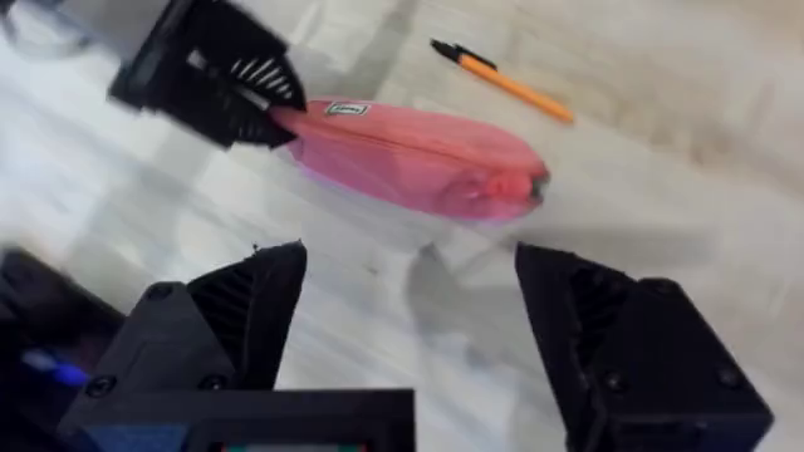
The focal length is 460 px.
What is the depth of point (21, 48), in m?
0.508
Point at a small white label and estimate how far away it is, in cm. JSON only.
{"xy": [339, 108], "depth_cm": 37.7}
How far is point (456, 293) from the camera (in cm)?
41.4
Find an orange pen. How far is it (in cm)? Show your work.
Location: (459, 54)
Opposite edges: (431, 40), (573, 116)
Apparent size = √((573 − 431)² + (116 − 40)²) = 161 px
Actual size ≈ 14.4 cm
Distance from the camera = focal length × actual size ÷ apparent size = 460 × 14.4 ÷ 161 = 41.1 cm
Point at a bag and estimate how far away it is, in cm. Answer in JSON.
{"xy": [434, 162], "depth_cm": 33.1}
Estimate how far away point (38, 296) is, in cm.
46.5
